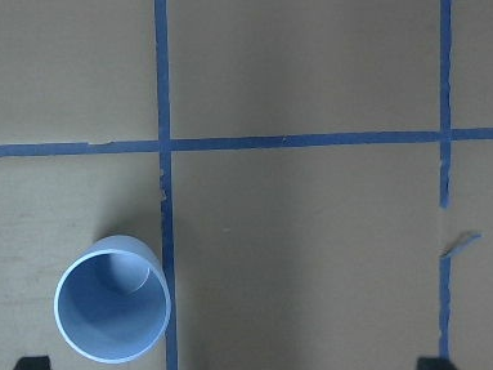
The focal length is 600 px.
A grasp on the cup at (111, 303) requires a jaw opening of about 8.3 cm.
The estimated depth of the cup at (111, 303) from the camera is 49.3 cm.
